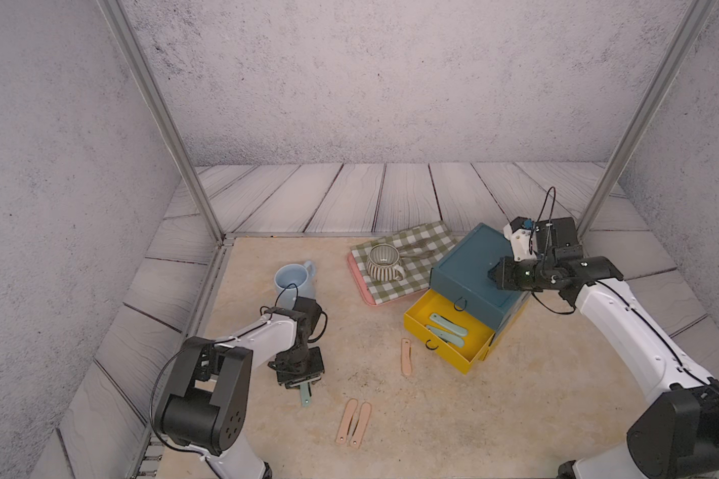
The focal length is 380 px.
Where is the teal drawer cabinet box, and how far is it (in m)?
(474, 291), 0.812 m
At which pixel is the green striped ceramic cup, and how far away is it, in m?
(383, 265), 1.060 m
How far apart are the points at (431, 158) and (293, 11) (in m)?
0.485
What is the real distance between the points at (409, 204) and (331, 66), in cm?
46.1
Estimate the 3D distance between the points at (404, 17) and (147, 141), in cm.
66.1
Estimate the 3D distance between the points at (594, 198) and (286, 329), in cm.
99.3
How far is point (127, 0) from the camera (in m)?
0.779
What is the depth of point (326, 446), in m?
0.825
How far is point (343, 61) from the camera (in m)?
0.876
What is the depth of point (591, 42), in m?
0.848
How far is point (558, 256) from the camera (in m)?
0.638
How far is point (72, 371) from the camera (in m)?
0.679
